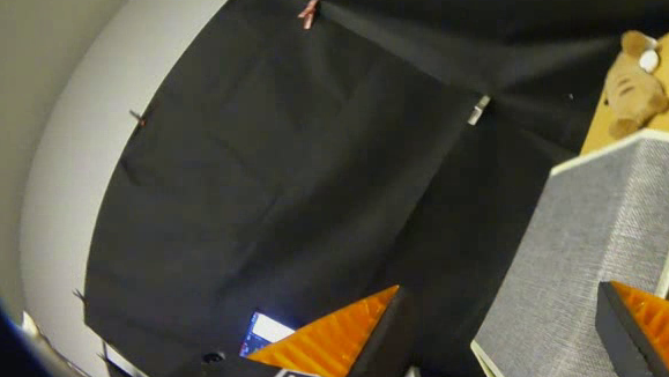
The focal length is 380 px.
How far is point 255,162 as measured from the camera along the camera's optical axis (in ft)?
4.070

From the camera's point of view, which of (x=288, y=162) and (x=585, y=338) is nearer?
(x=585, y=338)

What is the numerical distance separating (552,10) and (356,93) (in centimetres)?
68.1

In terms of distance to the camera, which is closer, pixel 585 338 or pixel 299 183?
pixel 585 338

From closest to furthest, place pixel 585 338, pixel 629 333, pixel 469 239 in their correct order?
pixel 629 333, pixel 585 338, pixel 469 239

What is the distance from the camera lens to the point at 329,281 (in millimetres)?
1113

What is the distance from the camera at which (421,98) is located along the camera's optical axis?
1.114 meters

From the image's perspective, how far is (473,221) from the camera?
1.004 meters

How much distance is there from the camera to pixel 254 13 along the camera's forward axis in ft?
4.519

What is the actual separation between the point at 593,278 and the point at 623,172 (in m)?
0.097

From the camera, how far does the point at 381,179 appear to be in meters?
1.112

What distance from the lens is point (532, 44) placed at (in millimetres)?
792

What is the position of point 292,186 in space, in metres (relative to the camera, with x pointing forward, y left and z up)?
(1.188, 0.132, 0.003)

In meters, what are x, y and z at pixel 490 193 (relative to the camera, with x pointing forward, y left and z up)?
(0.995, -0.431, -0.022)

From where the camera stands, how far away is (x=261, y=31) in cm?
134.7

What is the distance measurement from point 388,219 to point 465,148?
323mm

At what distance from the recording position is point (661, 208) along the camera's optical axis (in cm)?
18.9

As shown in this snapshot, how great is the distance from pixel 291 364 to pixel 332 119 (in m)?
1.131

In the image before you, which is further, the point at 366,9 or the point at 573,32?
the point at 366,9

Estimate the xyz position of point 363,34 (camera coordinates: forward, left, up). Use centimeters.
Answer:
(120.6, -6.5, 59.3)

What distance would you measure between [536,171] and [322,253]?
68.5 centimetres

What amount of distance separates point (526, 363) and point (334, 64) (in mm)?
1177

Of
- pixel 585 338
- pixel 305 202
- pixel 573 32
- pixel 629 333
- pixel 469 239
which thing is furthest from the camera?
pixel 305 202
